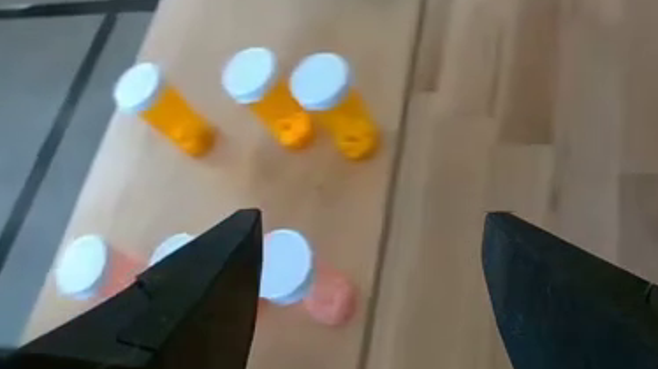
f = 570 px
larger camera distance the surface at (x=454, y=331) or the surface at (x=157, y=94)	surface at (x=454, y=331)
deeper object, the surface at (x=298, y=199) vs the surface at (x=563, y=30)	surface at (x=563, y=30)
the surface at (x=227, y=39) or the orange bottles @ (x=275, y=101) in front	orange bottles @ (x=275, y=101)
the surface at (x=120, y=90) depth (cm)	29.4
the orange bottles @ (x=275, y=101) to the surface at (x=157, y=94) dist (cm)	6.3
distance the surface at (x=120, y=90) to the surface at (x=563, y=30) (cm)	34.6
